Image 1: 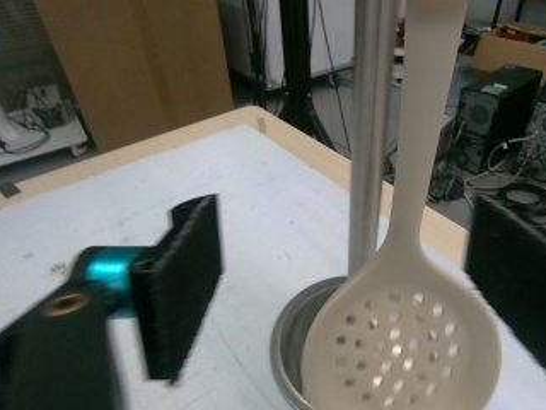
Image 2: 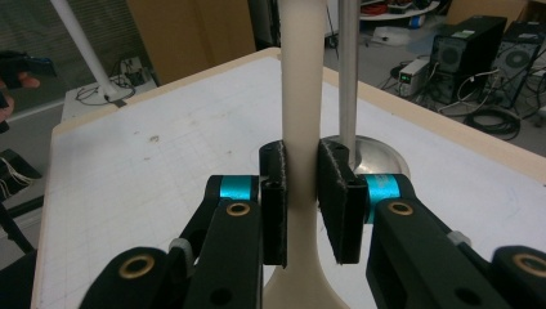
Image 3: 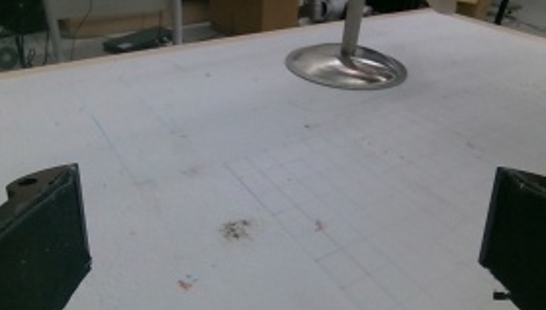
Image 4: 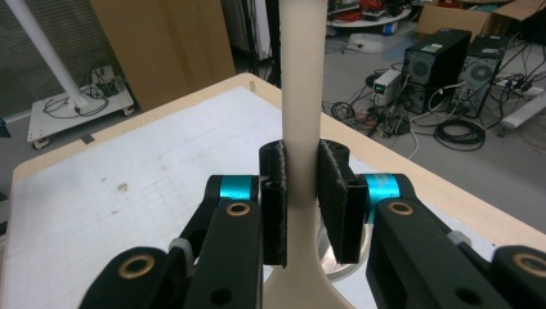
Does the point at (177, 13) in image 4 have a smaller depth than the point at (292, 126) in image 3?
no
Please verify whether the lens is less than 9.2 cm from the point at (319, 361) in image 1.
no
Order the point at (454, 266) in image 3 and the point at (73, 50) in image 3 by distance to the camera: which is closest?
the point at (454, 266) in image 3
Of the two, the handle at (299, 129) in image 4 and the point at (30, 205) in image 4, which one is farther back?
the point at (30, 205) in image 4
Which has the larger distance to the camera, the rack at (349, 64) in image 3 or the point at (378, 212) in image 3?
the rack at (349, 64) in image 3
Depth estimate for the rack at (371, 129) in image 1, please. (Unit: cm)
17.7 cm
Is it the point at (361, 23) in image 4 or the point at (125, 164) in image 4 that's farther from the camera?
the point at (361, 23) in image 4
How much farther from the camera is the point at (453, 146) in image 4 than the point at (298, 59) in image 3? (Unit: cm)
83.9 cm
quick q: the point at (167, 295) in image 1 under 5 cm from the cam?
no
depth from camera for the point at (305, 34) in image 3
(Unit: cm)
65.6 cm
